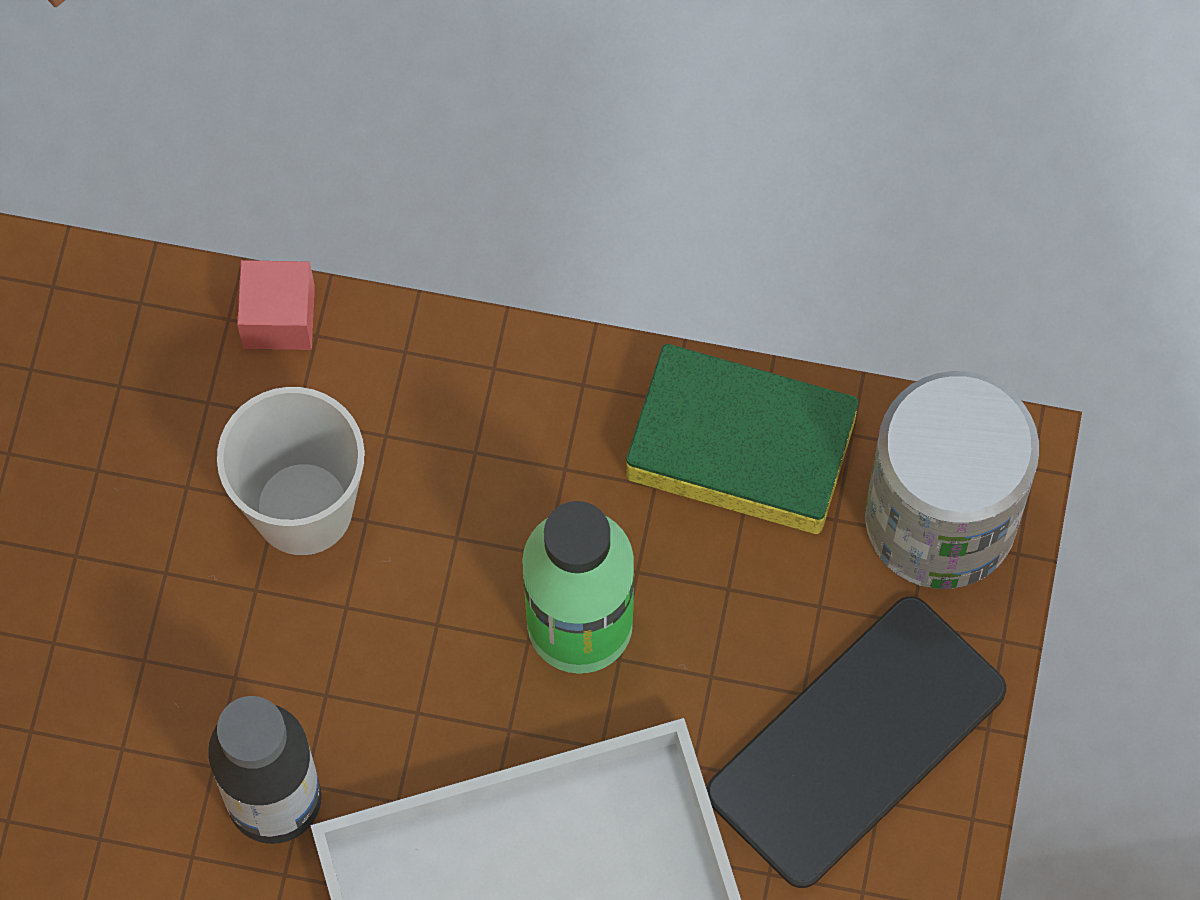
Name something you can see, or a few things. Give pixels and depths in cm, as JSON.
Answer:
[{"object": "bottle", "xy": [578, 588], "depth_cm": 176.1}]

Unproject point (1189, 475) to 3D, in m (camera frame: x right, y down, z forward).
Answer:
(0.398, 0.017, 2.629)

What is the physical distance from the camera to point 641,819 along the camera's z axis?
183.8 centimetres

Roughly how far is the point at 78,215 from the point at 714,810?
3.298ft

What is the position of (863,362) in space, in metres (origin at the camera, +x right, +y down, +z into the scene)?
(0.180, -0.060, 2.657)

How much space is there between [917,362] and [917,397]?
0.866m

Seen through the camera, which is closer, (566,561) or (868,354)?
(566,561)

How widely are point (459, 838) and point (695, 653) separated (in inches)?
5.70

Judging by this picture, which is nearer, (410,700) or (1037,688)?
(410,700)

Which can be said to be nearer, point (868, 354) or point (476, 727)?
point (476, 727)

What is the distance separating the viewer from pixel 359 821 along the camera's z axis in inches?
71.49

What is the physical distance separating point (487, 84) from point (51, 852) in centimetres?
101.1

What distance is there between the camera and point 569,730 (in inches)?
73.07

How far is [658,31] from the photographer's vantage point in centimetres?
274.0

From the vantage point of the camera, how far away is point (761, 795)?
183.6cm

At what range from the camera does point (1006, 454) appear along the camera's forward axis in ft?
5.855

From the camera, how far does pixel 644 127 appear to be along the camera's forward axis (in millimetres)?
2716

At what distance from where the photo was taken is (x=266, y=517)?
1.811 meters
